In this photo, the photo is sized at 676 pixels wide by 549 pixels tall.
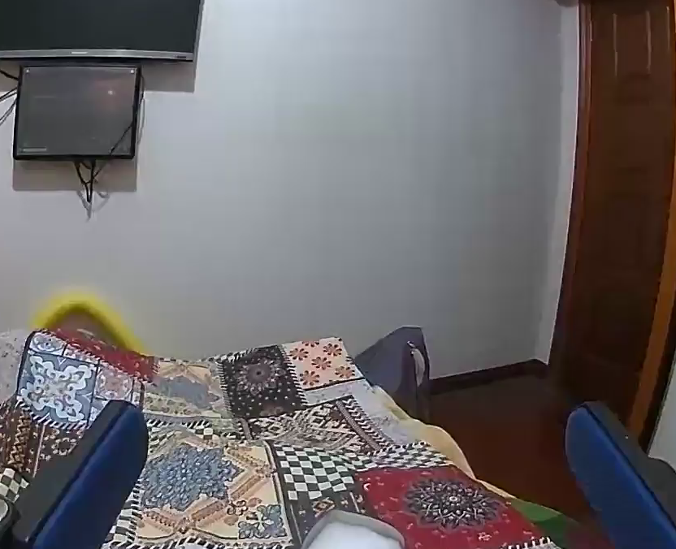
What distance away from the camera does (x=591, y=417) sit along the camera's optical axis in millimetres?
96

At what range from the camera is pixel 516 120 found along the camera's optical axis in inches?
79.57

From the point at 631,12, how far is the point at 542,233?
113.6 centimetres

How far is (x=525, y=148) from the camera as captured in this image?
2.074 meters

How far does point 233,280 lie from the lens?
5.443ft

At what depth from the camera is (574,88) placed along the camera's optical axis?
2.061 meters

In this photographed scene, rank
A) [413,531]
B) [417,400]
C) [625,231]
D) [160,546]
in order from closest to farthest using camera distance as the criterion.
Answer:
[160,546]
[413,531]
[417,400]
[625,231]

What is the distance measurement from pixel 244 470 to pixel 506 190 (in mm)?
1832

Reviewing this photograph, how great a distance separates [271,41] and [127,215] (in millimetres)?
742

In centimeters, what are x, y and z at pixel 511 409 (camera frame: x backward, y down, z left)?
(-205.0, 59.9, -75.9)

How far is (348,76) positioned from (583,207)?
4.022 feet

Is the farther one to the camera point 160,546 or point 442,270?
point 442,270

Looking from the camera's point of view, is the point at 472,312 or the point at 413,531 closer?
the point at 413,531

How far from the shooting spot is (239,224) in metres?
1.629

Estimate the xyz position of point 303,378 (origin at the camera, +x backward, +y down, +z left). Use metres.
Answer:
(-0.969, 0.204, 0.069)

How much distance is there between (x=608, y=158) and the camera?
1918mm

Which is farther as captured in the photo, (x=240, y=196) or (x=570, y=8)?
(x=570, y=8)

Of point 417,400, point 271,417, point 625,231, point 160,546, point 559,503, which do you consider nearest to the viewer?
point 160,546

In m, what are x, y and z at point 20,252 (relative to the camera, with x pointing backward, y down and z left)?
(-1.349, -0.065, 1.005)

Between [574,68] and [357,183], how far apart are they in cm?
127.1

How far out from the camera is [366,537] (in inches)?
17.36

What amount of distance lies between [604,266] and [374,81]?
1.253m

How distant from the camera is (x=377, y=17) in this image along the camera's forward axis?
5.467ft
